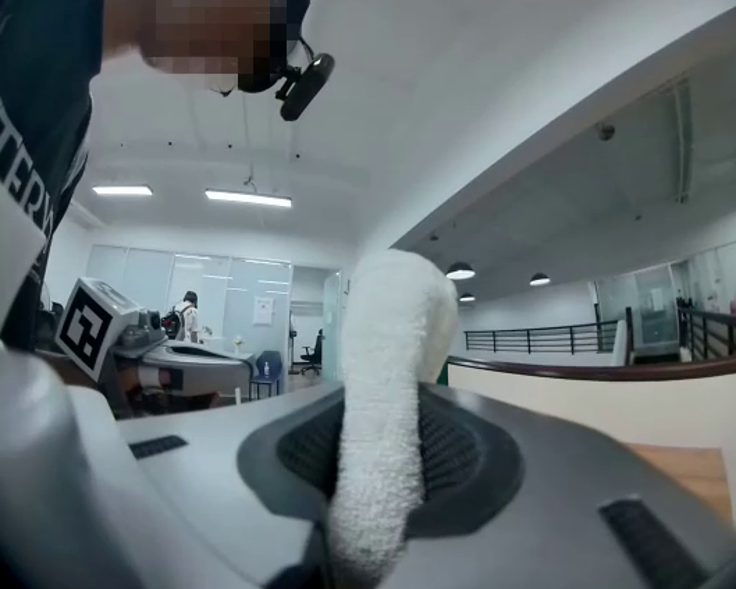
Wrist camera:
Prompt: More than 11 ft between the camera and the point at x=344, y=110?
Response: Nope.

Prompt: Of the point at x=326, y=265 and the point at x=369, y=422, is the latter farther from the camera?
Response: Nope.

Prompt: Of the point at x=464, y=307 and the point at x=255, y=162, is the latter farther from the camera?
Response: Nope.

